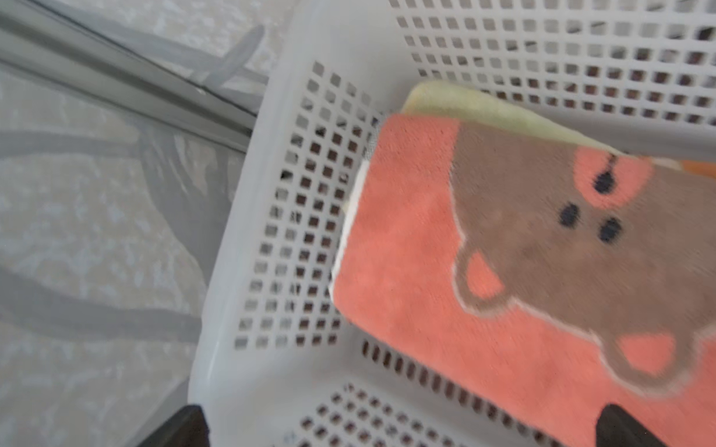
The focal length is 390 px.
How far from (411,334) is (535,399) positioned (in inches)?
2.87

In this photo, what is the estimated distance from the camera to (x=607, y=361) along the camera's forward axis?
0.582ft

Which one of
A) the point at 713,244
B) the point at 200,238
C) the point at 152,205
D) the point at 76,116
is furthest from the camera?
the point at 200,238

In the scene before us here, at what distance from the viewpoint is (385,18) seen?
8.72 inches

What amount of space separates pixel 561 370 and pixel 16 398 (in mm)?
301

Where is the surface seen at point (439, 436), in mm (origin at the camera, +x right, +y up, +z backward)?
(51, -121, -240)

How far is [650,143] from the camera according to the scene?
21.0 centimetres

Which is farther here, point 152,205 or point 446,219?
point 152,205

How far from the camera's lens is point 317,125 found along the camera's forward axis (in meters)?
0.245

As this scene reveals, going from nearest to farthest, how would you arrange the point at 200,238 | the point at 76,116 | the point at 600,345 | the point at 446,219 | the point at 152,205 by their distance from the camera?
the point at 600,345
the point at 446,219
the point at 76,116
the point at 152,205
the point at 200,238

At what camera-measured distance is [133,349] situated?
0.308 metres

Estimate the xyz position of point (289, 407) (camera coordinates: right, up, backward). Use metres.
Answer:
(-0.038, -0.102, -0.246)

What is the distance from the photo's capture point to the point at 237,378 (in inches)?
9.34

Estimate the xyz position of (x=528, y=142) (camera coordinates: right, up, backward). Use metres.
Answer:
(0.090, 0.040, -0.196)

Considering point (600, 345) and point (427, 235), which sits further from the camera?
point (427, 235)

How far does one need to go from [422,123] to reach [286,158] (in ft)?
0.272

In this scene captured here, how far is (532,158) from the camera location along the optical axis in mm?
195

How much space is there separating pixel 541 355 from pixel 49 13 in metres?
0.328

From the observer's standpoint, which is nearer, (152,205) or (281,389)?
(281,389)

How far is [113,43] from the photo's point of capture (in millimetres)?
277

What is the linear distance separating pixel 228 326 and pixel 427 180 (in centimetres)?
13.4

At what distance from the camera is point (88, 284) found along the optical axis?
0.287 m

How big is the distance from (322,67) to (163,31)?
0.368ft
